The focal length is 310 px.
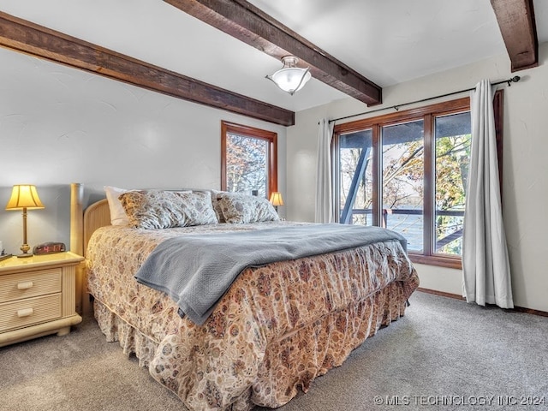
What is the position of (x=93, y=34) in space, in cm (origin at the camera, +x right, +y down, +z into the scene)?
(-146, -138, 250)

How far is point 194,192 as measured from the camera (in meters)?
3.28

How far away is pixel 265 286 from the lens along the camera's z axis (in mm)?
1477

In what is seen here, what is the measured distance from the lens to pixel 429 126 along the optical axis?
3.45 meters

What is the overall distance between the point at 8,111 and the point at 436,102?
401cm

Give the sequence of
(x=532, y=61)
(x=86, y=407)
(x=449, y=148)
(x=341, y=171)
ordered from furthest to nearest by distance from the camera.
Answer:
(x=341, y=171), (x=449, y=148), (x=532, y=61), (x=86, y=407)

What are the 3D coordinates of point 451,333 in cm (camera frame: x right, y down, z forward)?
(134, 97, 233)

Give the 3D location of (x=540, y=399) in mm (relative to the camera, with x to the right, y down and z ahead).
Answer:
(1352, 983, 1563)

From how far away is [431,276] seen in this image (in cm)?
341

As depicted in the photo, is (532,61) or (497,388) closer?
(497,388)

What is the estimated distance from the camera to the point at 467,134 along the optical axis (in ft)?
10.6

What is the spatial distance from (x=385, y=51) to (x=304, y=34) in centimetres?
85

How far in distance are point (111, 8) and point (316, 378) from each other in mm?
2778

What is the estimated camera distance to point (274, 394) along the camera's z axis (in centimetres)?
150

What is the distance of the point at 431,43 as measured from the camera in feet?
8.86

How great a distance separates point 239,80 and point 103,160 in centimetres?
166

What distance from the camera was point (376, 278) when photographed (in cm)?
220

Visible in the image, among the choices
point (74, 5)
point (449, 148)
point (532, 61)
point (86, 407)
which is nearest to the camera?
point (86, 407)

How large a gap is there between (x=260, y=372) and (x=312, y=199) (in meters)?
3.24

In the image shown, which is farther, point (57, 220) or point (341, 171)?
point (341, 171)

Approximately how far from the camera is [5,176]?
2.44 metres

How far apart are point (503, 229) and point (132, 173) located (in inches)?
143
